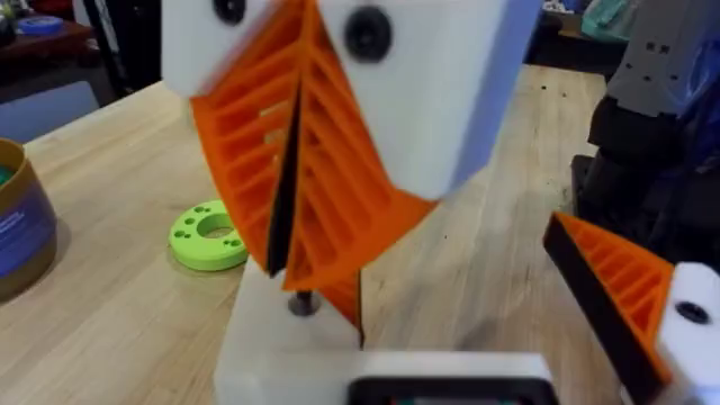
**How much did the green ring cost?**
Can't tell from the photo.

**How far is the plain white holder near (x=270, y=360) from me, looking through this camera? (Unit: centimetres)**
10.4 centimeters

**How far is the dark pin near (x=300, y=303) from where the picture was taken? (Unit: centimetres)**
11.4 centimeters

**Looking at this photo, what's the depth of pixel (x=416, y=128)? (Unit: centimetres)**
9.0 centimeters

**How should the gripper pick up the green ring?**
Open the fingers, close them gently across its outer rim, and lift straight up.

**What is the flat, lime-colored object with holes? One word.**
Ring

